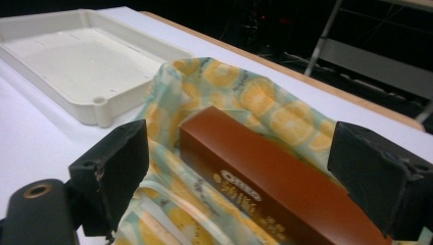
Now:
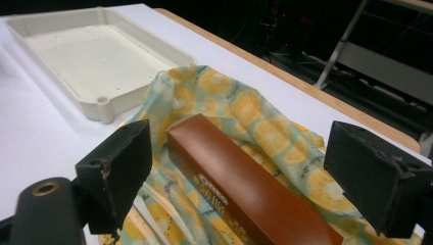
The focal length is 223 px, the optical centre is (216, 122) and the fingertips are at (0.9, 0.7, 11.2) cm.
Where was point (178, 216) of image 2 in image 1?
[205, 220]
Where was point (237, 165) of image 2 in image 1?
[264, 157]
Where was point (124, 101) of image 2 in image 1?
[122, 101]
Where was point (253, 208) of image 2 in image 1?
[292, 200]
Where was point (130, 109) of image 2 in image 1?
[129, 111]
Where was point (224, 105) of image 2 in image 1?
[231, 98]
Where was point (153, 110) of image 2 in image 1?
[163, 104]
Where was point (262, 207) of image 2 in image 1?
[302, 198]
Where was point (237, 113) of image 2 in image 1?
[248, 105]
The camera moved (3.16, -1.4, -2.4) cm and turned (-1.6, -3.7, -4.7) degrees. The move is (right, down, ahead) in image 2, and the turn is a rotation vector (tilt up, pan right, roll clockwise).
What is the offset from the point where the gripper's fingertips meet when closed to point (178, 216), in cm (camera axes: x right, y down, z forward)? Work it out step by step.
Same point in image 1: (205, 220)
Lens distortion: small
With the camera's turn undone = (205, 220) rotated by (1.6, 3.7, 4.7) degrees = (212, 212)
Shift in x = 212 − 178 = 34 px
Pixels from centre = 212 − 216 = -4 px
Depth = (focal length × move right − pixels from centre × move ahead) ÷ shift = (223 × 3.16 − (-4) × (-2.4)) ÷ 34 = (704.68 − 9.6) ÷ 34 = 695.08 ÷ 34 = 20.4 cm
Right of the camera = (x − centre x) × depth ÷ focal length = (178 − 216) × 20.4 ÷ 223 = -3.5 cm
Down from the camera = (y − centre y) × depth ÷ focal length = (216 − 122) × 20.4 ÷ 223 = 8.6 cm
From the fingertips = (right, down, depth) − fingertips = (-3.5, 8.6, 20.4) − (0.9, 0.7, 11.2) = (-4.4, 7.9, 9.2) cm
Is that point where the fingertips would close? no
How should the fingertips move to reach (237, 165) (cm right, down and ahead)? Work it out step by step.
Same point in image 1: (264, 157)
Lens distortion: small
With the camera's turn undone = (264, 157) rotated by (1.6, 3.7, 4.7) degrees = (276, 156)
Shift in x = 276 − 237 = 39 px
Pixels from centre = 276 − 216 = 60 px
Depth = (focal length × move right − pixels from centre × move ahead) ÷ shift = (223 × 3.16 − 60 × (-2.4)) ÷ 39 = (704.68 − (-144)) ÷ 39 = 848.68 ÷ 39 = 21.8 cm
Right of the camera = (x − centre x) × depth ÷ focal length = (237 − 216) × 21.8 ÷ 223 = 2.1 cm
Down from the camera = (y − centre y) × depth ÷ focal length = (165 − 122) × 21.8 ÷ 223 = 4.2 cm
From the fingertips = (right, down, depth) − fingertips = (2.1, 4.2, 21.8) − (0.9, 0.7, 11.2) = (1.2, 3.5, 10.6) cm
Is that point where the fingertips would close? no
